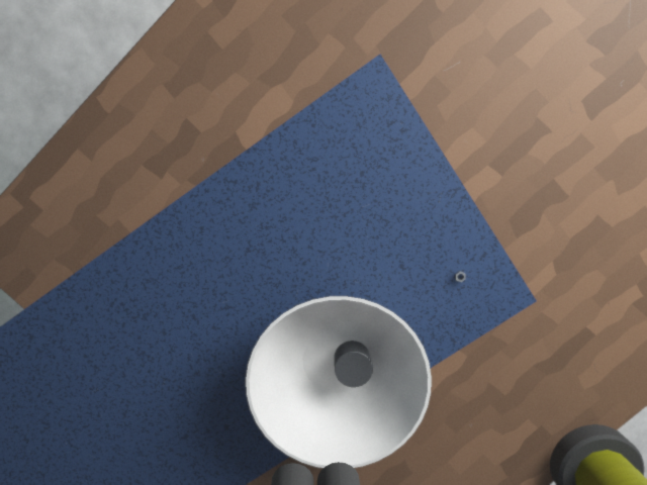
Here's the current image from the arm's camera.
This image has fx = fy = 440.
* **distance camera to the bowl at [318, 401]:** 18.0 inches.
* **viewer distance to the cylinder at [353, 364]:** 16.7 inches.
* **the cylinder at [353, 364] / the bowl at [318, 401] distance:** 2.7 inches.
* **measured distance the spot at pixel [124, 159] to the nut at [463, 276]:** 13.9 inches.
